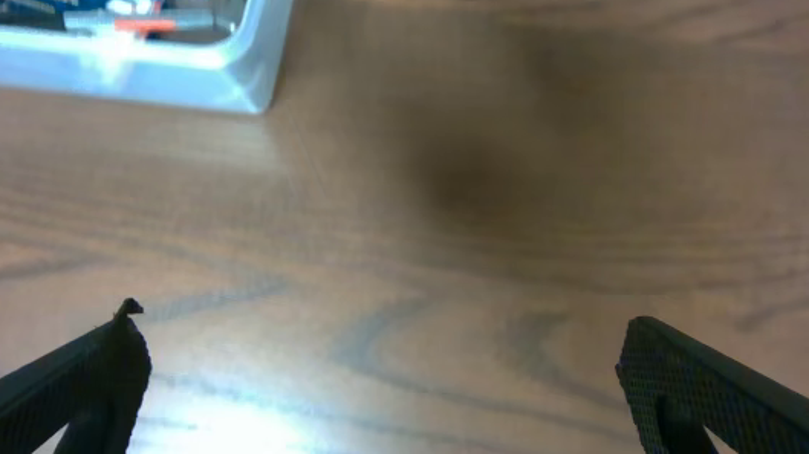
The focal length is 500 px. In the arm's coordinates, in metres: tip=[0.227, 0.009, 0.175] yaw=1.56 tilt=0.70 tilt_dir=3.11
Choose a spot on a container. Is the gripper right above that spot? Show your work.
Container: at (211, 74)
Where the gripper would land: (374, 330)
Error right in the picture ≈ -0.074 m
Error up in the picture ≈ 0.112 m
Picture right, in the arm's axes = (cos(yaw), sin(yaw)) = (cos(1.56), sin(1.56)) = (0.011, 1.000)
Picture up, in the arm's axes = (-sin(yaw), cos(yaw)) = (-1.000, 0.011)
Move = error right × picture right + error up × picture up = -0.074 × (0.011, 1.000) + 0.112 × (-1.000, 0.011) = (-0.113, -0.073) m
Target = tip + move = (0.227, 0.009) + (-0.113, -0.073) = (0.114, -0.064) m
Length of the move = √((-0.113)² + (-0.073)²) = 0.135 m
Lined up (within 0.02 m)? 0.135 ≥ 0.02, so no
